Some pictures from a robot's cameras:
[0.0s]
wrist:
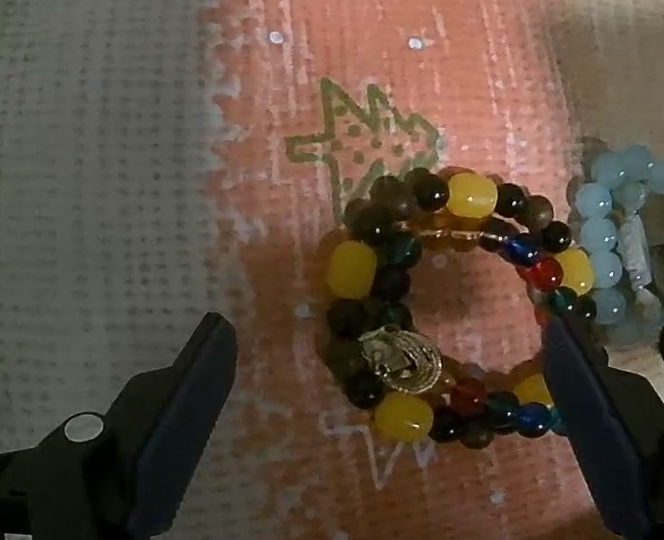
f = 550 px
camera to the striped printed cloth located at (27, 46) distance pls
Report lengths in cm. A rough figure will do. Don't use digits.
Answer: twelve centimetres
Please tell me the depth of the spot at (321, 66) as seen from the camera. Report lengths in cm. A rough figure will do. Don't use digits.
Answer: fourteen centimetres
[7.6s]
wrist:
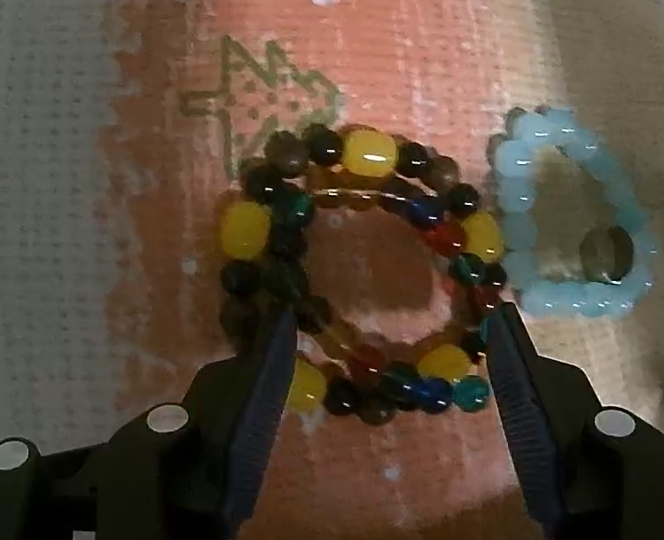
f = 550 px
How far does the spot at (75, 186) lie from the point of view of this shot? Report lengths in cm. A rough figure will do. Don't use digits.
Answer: twelve centimetres
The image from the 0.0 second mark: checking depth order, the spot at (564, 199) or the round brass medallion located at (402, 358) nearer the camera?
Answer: the round brass medallion located at (402, 358)
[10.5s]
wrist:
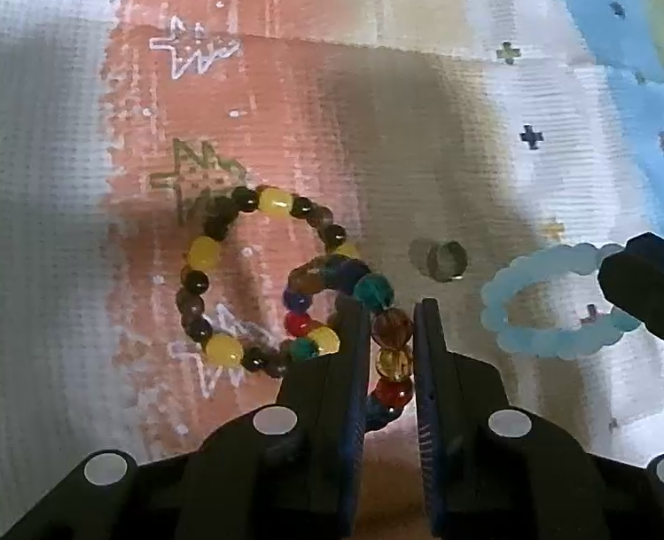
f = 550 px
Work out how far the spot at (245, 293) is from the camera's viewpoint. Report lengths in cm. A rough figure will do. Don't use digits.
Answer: twenty-two centimetres
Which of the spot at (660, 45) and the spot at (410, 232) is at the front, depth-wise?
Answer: the spot at (410, 232)
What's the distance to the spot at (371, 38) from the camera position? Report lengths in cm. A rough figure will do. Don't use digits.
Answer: twenty-eight centimetres
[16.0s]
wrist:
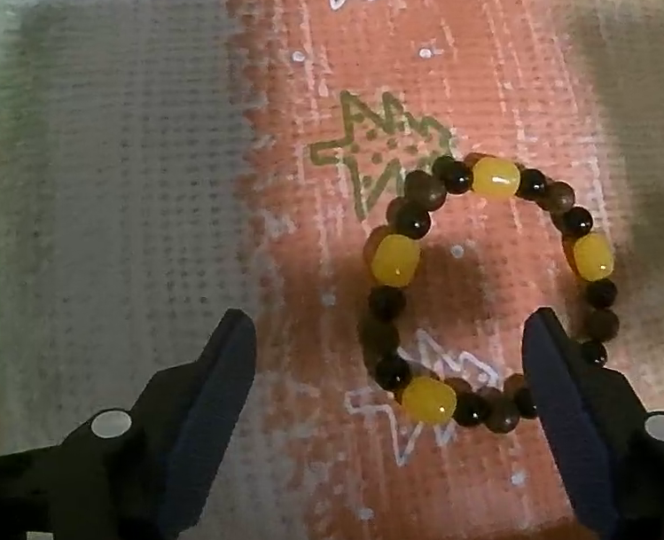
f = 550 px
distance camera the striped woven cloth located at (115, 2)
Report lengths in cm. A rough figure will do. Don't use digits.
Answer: fifteen centimetres
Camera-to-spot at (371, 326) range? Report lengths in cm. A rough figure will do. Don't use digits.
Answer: fifteen centimetres
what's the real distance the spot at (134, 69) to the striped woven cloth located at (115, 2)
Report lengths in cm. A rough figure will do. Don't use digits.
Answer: three centimetres
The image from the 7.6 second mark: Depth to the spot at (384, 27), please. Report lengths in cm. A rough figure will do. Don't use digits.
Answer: fifteen centimetres
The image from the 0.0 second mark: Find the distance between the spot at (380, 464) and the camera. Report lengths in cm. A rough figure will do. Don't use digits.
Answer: thirteen centimetres
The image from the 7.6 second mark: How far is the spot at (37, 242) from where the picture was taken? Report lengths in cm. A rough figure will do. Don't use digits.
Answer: twelve centimetres
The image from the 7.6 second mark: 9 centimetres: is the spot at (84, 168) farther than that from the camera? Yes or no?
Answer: yes
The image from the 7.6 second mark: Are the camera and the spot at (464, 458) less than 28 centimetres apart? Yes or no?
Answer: yes
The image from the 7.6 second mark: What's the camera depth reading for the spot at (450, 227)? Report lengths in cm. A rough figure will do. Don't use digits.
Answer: fourteen centimetres
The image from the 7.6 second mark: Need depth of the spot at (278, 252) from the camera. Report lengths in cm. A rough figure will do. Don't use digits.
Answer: thirteen centimetres
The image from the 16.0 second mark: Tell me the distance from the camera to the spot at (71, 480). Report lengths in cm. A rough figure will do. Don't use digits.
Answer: seven centimetres
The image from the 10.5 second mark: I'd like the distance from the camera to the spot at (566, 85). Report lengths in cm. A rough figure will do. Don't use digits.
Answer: thirty-two centimetres
